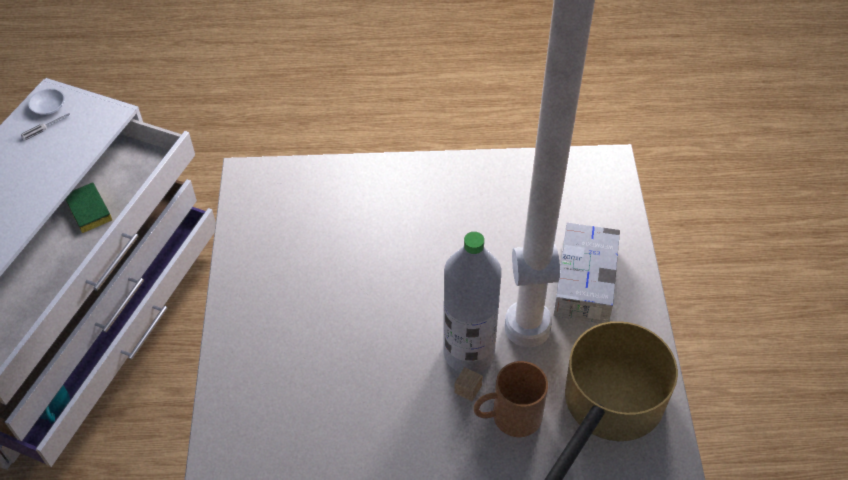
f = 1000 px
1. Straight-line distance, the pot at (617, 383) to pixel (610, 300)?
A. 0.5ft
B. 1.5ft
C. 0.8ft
A
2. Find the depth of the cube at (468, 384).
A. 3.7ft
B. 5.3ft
B
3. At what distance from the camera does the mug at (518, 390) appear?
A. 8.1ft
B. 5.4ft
B
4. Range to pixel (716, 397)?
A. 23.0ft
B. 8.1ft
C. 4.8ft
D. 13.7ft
B
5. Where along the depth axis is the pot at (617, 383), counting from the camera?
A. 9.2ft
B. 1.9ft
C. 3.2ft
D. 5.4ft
D
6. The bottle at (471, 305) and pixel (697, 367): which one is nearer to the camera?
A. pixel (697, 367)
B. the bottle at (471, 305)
B
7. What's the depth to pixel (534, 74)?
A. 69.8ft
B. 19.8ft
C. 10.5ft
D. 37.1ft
C
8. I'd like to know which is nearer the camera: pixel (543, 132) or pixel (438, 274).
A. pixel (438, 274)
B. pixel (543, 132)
B
